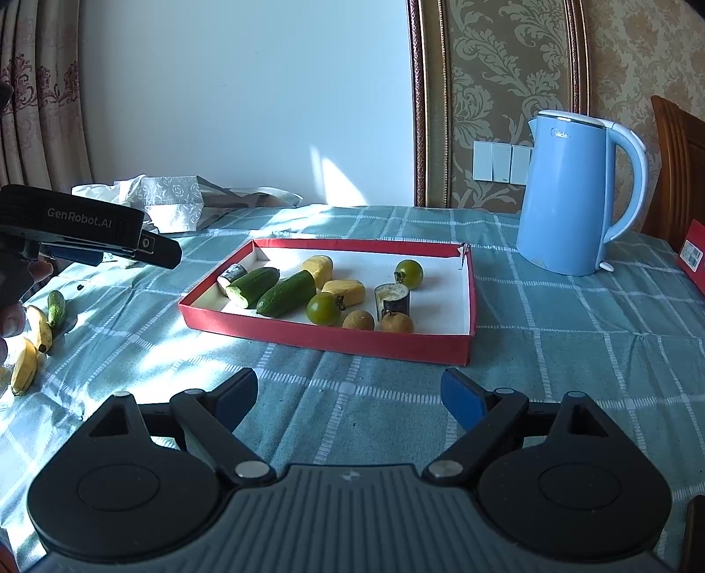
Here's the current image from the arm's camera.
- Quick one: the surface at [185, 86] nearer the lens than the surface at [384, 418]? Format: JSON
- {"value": false}
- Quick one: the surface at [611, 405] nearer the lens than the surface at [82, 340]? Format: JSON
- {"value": true}
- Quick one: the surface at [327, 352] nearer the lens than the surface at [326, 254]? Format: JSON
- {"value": true}
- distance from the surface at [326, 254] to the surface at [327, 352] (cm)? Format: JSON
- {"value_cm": 19.0}
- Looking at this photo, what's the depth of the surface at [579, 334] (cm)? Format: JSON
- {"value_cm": 29.8}
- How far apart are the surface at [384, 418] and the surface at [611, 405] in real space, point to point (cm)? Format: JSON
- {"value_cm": 21.2}
